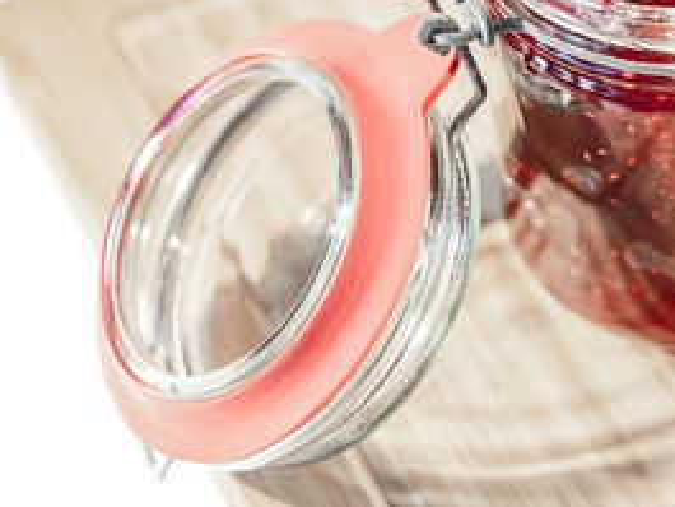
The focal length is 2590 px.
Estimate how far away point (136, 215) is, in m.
0.494
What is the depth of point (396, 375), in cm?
46.5
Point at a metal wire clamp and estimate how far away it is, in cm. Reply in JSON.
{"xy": [439, 21], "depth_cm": 44.9}
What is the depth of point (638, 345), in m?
0.503
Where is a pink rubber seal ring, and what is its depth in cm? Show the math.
Position in the image: (360, 273)
Edges: (197, 457), (416, 19)
Apparent span = √((416 - 197)² + (457 - 19)²) = 490 px
Real span ≈ 8.5 cm
Distance = focal length · real span / apparent span = 2590 · 8.5 / 490 = 44.9 cm
